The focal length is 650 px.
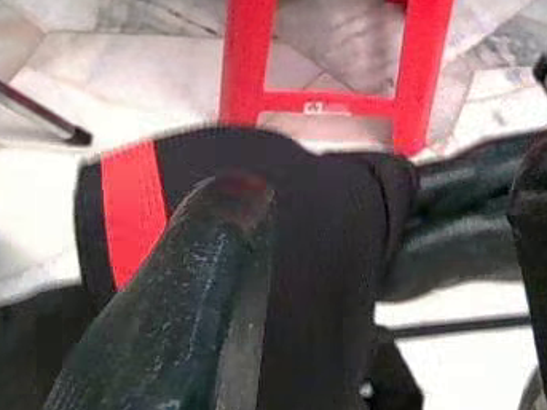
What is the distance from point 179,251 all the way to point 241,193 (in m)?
0.020

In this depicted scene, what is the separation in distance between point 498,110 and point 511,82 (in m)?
0.072

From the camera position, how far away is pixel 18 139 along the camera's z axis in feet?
3.084

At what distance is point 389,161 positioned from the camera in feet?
0.536

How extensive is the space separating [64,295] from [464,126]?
3.002 ft

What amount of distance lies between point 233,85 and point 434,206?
0.725m

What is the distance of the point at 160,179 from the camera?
16.1 centimetres

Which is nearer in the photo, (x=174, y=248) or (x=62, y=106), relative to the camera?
(x=174, y=248)

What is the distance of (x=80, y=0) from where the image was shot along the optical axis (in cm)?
104.3

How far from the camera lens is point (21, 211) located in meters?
0.901

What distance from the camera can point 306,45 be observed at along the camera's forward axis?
1.054m

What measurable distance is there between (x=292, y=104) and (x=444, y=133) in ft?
0.890

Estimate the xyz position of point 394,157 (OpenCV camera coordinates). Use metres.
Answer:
(0.032, -0.013, 0.166)

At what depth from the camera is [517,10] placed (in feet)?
3.725

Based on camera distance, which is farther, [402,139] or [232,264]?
[402,139]

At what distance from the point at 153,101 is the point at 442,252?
0.861m

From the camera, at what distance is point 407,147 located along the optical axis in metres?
0.957

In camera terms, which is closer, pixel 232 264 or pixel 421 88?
pixel 232 264

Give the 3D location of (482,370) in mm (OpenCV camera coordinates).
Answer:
(260, 206, 785)

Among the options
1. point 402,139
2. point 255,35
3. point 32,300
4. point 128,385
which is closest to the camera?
point 128,385

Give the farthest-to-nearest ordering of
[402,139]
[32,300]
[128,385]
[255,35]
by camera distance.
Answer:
[402,139]
[255,35]
[32,300]
[128,385]

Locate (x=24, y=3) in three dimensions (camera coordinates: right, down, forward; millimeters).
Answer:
(-388, -316, 1031)

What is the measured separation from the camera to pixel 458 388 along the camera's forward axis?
0.779m
